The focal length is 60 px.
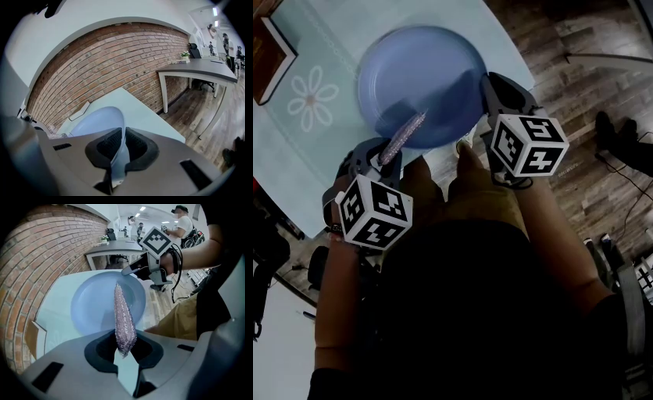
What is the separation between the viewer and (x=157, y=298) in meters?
1.147

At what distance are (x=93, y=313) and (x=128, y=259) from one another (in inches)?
94.58

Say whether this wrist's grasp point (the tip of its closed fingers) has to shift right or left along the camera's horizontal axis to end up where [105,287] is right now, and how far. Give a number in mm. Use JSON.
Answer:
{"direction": "left", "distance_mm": 73}

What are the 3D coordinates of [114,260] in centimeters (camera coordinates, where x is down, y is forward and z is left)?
(-156.5, 197.7, 26.9)

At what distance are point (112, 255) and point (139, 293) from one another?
103.64 inches

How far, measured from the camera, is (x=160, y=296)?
1177 mm

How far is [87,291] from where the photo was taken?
213mm

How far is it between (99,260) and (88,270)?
56.9 centimetres

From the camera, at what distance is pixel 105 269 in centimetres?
31.1

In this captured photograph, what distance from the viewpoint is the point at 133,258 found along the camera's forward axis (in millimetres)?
2063

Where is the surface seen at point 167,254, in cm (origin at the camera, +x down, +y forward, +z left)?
(-11.8, 10.1, -11.6)

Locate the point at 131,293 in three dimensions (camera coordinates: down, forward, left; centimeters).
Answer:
(-2.7, 21.0, -3.8)

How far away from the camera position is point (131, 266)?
0.574 feet

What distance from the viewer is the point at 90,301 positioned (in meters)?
0.198

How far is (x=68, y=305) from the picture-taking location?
19.7cm

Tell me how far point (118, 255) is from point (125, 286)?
2.452 m

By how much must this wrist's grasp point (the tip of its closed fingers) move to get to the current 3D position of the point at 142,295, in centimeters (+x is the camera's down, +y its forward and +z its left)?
(-7.1, 7.3, -5.9)

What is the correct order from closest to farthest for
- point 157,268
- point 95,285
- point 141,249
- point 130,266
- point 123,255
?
1. point 157,268
2. point 130,266
3. point 95,285
4. point 141,249
5. point 123,255

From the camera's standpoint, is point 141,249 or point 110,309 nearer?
point 110,309

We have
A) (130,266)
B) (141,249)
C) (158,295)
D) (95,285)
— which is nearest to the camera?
(130,266)

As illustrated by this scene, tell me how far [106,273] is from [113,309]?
163 millimetres

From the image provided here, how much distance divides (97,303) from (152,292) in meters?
1.298

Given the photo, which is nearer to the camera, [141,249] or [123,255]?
[141,249]

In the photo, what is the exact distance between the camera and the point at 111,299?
20.2cm

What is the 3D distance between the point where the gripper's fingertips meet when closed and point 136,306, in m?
0.090

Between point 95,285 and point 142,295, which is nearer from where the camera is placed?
point 142,295

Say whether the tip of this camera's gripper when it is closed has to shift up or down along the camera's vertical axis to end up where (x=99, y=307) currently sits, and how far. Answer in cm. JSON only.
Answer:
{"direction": "up", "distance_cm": 2.9}
